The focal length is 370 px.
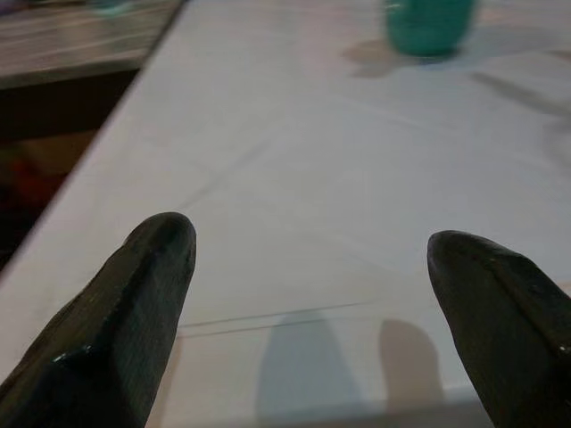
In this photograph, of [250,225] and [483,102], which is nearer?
[250,225]

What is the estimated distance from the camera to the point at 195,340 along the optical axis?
125mm

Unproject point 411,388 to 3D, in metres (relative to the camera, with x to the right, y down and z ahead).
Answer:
(0.036, 0.052, 0.106)

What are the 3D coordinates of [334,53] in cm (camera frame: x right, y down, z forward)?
(4.2, -14.5, 33.3)

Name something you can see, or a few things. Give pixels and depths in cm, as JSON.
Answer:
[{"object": "mug", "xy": [428, 25], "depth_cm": 28.4}]

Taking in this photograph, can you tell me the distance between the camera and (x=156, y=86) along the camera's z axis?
323mm

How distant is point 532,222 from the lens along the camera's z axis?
150mm

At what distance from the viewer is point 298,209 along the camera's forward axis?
171 mm

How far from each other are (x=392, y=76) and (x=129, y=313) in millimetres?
269

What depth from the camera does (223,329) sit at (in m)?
0.128

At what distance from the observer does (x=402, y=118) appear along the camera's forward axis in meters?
0.228

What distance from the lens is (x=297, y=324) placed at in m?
0.127

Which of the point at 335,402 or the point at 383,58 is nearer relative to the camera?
the point at 335,402

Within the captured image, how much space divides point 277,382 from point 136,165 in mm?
163

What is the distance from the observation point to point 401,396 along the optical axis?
0.105 metres

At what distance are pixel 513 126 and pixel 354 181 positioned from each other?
104mm

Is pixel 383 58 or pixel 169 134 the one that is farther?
pixel 383 58
